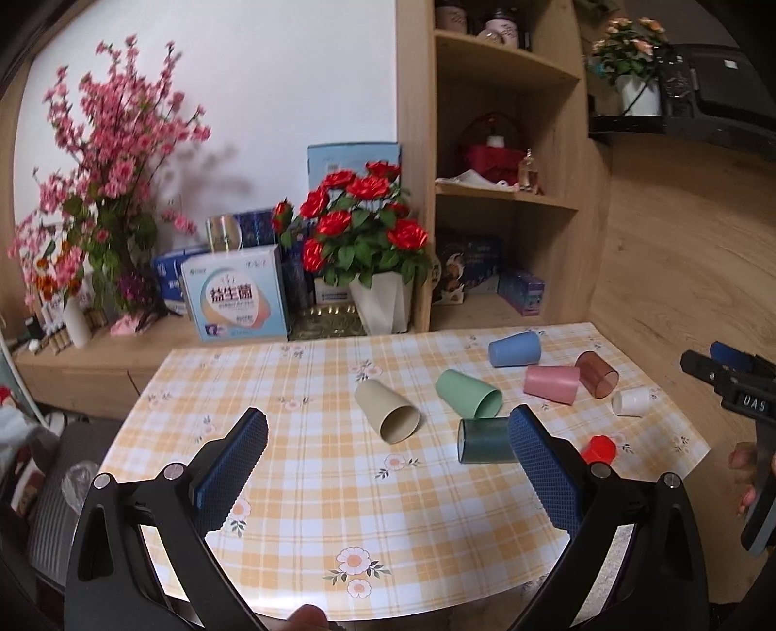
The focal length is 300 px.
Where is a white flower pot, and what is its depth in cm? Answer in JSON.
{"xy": [383, 305], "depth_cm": 70.9}
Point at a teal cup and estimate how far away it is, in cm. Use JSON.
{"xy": [473, 397], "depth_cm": 44.4}
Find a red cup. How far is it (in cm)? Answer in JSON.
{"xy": [556, 384], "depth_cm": 47.7}
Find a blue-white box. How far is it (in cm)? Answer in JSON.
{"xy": [235, 294], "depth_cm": 71.2}
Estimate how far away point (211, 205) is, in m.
0.845
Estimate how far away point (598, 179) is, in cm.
59.1
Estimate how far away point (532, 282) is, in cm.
83.8
